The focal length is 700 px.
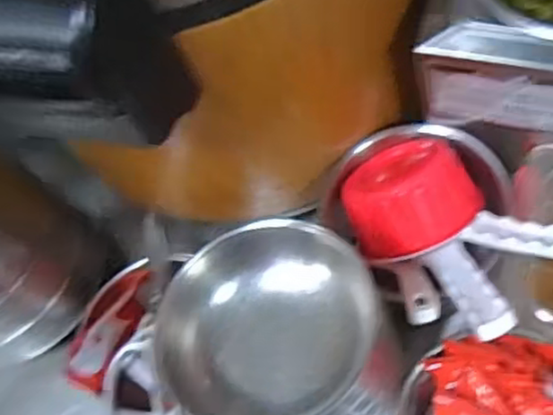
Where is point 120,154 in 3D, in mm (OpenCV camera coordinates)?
(-123, -45, 649)

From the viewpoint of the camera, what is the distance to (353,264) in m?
0.448

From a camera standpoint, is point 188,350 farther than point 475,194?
No

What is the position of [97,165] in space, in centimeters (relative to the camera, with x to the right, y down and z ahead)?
(-14.1, -3.5, 65.1)

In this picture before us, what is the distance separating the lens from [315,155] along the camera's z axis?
613mm

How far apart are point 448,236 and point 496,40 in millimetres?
162

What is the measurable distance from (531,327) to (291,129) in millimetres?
248

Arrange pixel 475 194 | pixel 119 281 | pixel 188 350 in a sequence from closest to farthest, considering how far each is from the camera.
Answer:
pixel 188 350, pixel 475 194, pixel 119 281

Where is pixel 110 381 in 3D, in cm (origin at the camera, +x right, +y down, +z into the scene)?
(-12.4, 14.0, 61.7)

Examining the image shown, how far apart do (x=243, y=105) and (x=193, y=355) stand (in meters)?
0.184

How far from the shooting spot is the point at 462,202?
55.5 centimetres

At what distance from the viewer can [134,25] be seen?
0.414 metres

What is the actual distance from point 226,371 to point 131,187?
0.803ft

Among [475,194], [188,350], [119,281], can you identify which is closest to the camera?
[188,350]

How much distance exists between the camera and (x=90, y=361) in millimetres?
634

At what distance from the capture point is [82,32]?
0.381 meters

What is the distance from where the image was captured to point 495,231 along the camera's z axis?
20.75 inches

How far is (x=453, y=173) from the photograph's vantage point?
1.809 feet

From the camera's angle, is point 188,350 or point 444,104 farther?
point 444,104

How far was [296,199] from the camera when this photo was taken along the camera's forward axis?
25.25 inches

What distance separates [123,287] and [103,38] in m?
0.299

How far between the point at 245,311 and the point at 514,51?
10.32 inches
